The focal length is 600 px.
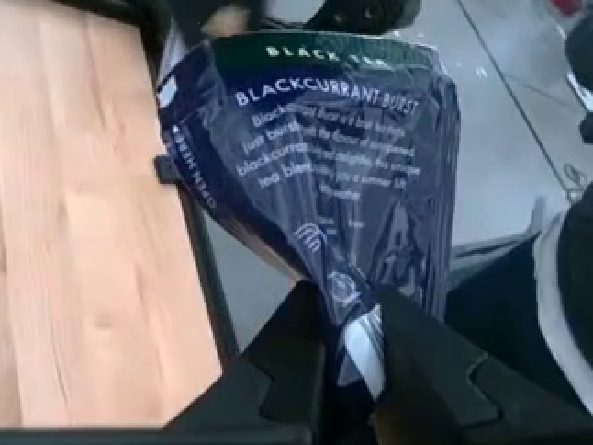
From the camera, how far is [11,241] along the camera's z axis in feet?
1.306

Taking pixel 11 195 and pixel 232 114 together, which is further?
pixel 11 195

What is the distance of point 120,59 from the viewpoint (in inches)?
21.91

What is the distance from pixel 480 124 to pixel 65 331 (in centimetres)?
308.9

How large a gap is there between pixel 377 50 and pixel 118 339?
1.141 feet

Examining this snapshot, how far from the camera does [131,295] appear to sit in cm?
43.7

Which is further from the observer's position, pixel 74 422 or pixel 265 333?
pixel 74 422

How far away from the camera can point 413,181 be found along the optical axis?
114mm

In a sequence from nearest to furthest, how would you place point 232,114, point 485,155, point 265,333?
point 265,333 → point 232,114 → point 485,155

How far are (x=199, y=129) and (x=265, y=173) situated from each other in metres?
0.015

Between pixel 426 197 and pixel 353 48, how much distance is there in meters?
0.032

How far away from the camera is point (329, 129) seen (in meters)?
0.112

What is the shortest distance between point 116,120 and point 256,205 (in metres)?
0.443

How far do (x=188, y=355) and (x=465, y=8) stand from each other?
4129mm

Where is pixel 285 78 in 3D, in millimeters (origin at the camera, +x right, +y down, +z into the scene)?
(-2, -27, 113)

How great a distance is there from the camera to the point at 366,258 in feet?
0.357

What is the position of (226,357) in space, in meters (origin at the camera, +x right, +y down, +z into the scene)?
(-0.054, 0.104, 0.462)

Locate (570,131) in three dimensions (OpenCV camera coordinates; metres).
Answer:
(1.917, -0.638, 4.154)

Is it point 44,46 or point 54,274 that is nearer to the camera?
point 54,274

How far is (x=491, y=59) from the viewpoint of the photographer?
12.726ft

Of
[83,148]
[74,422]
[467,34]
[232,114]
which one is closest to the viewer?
[232,114]

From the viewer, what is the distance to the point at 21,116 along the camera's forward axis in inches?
17.87

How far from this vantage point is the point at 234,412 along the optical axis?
6.2 cm
